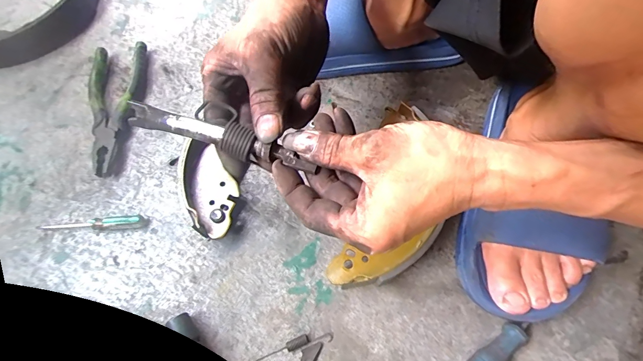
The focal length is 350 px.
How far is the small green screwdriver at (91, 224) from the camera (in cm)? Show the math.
Opposite edges: (39, 226), (149, 220)
True size parallel to the image plane ~ 11.9 cm
Size in pixels = sqrt((149 - 39)**2 + (226 - 220)**2) = 110 px
Distance from the camera = focal length * true size / size in pixels = 350 * 11.9 / 110 = 37.9 cm
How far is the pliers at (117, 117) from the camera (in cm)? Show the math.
Opposite edges: (142, 41), (99, 177)
True size parallel to the image plane ~ 18.1 cm
Size in pixels = sqrt((142 - 99)**2 + (177 - 41)**2) = 143 px
Distance from the camera = focal length * true size / size in pixels = 350 * 18.1 / 143 = 44.3 cm
